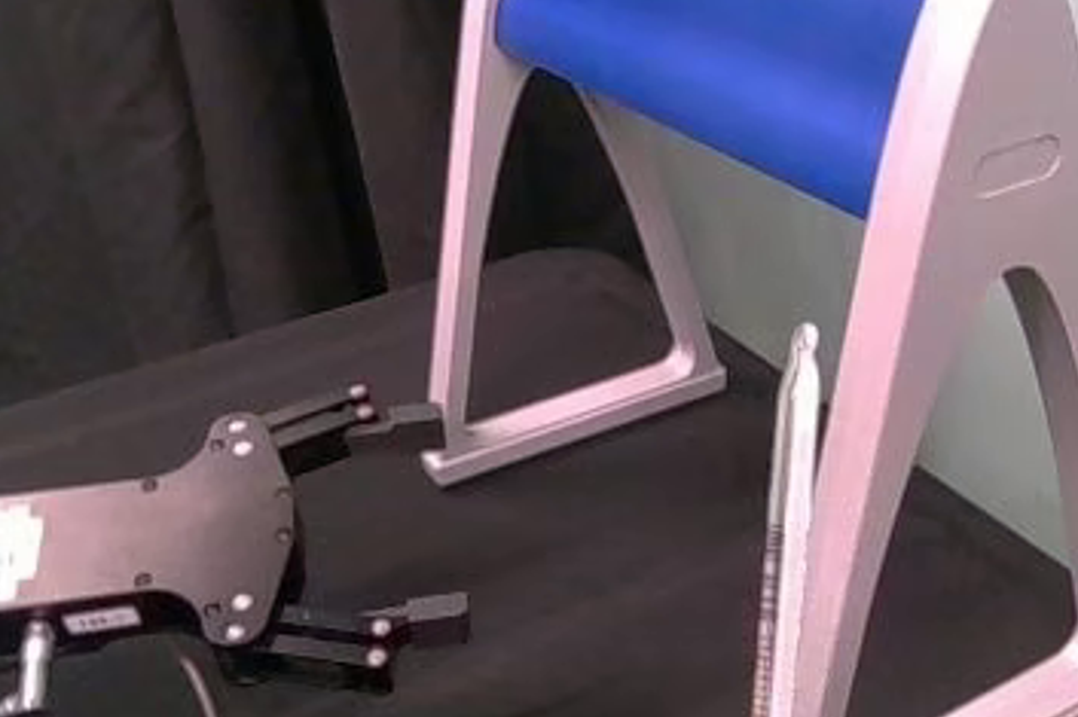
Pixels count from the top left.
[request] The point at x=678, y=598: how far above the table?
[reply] 0.0 centimeters.
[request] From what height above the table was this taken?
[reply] 32.7 centimeters.
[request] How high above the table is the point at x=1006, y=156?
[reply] 22.4 centimeters.
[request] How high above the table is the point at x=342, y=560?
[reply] 0.0 centimeters.
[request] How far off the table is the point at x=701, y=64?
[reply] 22.5 centimeters.
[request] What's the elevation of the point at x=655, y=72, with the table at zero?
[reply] 21.7 centimeters.
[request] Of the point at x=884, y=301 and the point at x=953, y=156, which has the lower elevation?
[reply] The point at x=884, y=301.
